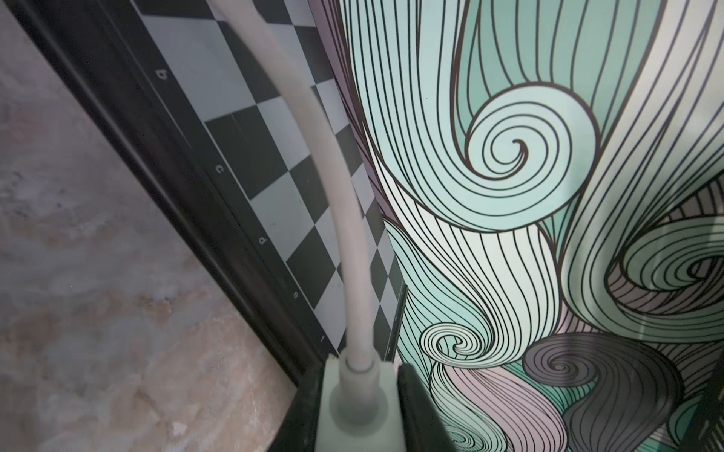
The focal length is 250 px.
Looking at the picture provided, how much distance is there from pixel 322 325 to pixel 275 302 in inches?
1.73

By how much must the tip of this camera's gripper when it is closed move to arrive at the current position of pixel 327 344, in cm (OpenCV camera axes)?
(-2.1, 2.8, 9.1)

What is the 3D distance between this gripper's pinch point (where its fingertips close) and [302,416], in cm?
3.7

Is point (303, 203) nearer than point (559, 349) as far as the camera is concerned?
Yes

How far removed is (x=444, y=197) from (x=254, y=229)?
0.220 metres

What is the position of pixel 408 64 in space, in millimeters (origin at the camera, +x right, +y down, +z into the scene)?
(48, -144, 235)

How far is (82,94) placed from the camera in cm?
11.0

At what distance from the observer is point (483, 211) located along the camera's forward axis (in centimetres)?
28.6

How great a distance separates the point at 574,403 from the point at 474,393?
5.83 inches

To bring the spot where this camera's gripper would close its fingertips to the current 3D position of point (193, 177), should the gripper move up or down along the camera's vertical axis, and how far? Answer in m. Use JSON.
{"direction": "up", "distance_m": 0.074}

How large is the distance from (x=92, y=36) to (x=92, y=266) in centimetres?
8.7

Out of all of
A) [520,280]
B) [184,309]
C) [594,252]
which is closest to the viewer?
[184,309]

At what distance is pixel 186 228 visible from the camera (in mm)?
140

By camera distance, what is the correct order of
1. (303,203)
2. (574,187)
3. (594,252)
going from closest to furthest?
(303,203), (574,187), (594,252)

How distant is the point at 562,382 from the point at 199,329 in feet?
1.647

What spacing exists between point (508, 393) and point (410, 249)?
0.325m

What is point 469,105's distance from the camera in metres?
0.238

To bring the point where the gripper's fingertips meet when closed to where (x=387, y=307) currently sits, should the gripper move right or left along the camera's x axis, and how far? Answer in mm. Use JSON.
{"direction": "right", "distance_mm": 34}

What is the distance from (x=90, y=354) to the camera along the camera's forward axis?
0.108 m

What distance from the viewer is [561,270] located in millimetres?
295

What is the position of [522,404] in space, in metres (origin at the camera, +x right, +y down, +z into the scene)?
(0.291, 0.288, 0.446)

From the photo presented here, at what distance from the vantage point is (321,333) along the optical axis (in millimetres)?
181

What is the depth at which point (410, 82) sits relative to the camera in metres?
0.242

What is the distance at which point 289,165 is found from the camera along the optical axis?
0.172 metres

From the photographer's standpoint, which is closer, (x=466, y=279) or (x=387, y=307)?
(x=387, y=307)

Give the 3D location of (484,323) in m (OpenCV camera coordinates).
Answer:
(0.187, 0.128, 0.372)

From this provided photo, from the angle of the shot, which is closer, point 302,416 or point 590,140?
point 302,416
